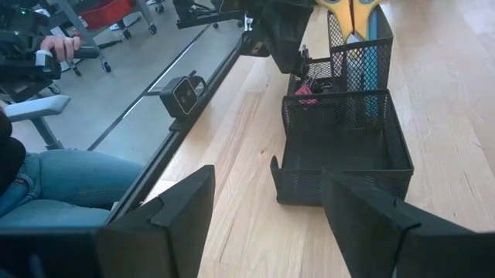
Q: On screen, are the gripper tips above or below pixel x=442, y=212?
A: Above.
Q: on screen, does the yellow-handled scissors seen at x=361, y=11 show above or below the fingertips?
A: Above.
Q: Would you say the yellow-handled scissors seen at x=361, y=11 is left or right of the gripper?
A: Right.
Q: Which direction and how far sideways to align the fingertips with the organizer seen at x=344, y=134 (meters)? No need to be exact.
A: 0.09 meters to the right.
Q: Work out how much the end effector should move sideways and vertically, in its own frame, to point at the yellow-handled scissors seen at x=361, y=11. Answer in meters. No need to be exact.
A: 0.11 meters to the right and 0.09 meters up.
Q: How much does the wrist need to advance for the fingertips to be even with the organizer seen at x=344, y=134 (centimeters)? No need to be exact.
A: 16 centimeters.
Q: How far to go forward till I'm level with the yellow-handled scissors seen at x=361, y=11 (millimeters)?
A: 201 millimeters.
